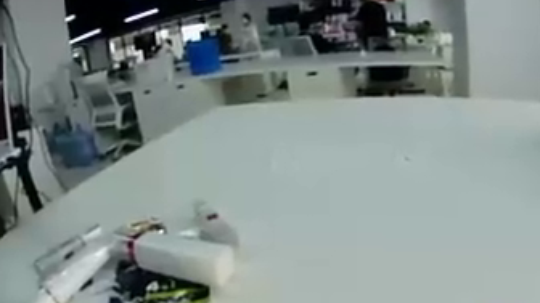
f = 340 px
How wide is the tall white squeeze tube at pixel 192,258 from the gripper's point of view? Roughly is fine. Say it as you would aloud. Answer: Five centimetres
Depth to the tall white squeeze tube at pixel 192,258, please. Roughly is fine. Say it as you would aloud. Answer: Thirty-four centimetres
